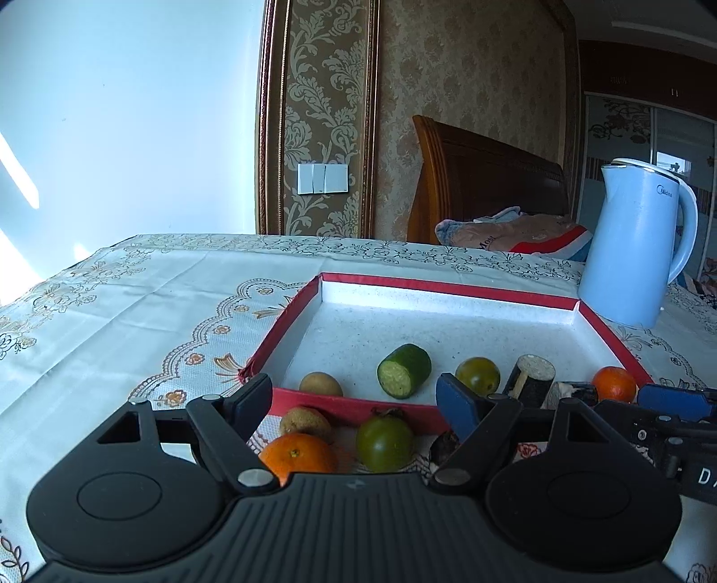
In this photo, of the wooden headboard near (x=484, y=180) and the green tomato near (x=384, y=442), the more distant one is the wooden headboard.
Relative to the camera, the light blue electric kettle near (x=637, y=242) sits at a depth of 33.6 cm.
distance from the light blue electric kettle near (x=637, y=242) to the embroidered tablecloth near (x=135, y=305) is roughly 66.4 cm
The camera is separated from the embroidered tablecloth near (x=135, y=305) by 34.8 cm.
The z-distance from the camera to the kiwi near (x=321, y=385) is 21.4 cm.
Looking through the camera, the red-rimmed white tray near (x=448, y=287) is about 36.0 cm away.
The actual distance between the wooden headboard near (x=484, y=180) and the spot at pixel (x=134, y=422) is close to 158.5 cm.
